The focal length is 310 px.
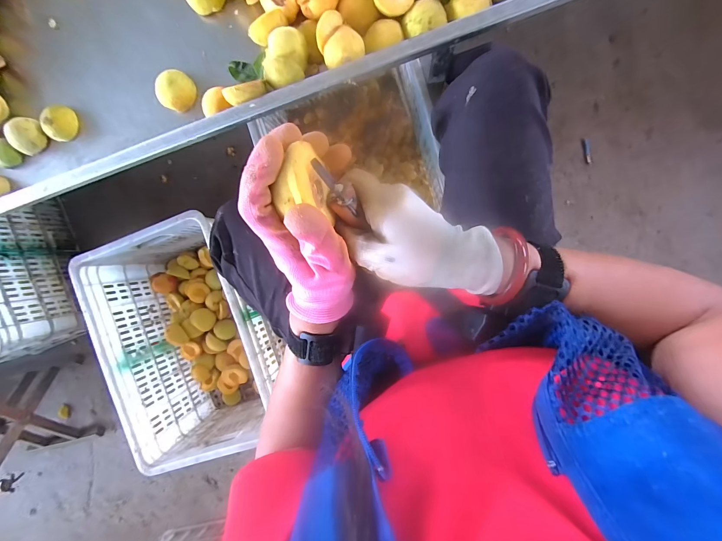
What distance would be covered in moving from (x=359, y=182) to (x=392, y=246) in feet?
0.178

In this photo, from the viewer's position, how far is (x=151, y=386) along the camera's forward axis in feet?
2.650

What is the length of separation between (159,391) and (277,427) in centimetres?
69.0

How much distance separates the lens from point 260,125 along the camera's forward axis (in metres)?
0.666

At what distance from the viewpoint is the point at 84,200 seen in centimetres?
100.6

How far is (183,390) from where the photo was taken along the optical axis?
89.4 cm

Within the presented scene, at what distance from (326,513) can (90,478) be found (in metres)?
1.402

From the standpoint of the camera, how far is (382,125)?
851mm

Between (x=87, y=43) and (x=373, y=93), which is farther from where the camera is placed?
(x=373, y=93)

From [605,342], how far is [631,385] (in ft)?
0.148

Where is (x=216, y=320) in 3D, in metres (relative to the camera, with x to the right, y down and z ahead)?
(-0.420, 0.145, 0.898)

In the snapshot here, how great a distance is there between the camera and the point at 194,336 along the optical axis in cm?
90.1

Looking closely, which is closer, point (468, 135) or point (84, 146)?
point (468, 135)

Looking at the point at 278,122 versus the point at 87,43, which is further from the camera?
the point at 278,122

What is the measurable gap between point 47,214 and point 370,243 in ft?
4.125

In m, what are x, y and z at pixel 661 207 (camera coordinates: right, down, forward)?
(0.748, -0.156, 0.771)

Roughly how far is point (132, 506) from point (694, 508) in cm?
150.0

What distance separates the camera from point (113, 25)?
1.789 ft

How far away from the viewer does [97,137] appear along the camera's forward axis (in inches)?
22.19

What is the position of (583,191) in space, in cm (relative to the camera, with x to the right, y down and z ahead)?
(58.1, -20.8, 81.2)

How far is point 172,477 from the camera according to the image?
1028 millimetres

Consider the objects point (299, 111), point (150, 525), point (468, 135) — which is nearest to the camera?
point (468, 135)

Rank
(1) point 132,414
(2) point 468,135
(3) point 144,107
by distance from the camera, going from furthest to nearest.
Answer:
(1) point 132,414, (3) point 144,107, (2) point 468,135
